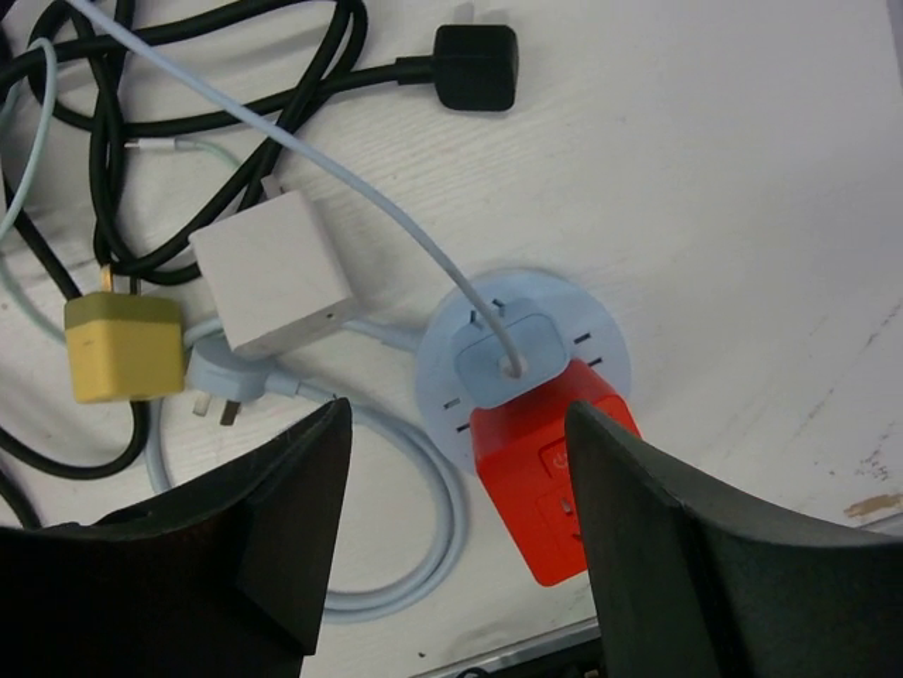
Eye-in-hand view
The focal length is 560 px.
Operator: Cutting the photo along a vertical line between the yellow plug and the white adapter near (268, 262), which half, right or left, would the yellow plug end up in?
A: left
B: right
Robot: A: left
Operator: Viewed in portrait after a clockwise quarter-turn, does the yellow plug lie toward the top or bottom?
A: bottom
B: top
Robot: B: top
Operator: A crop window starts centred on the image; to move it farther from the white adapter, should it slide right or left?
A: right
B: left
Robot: A: right
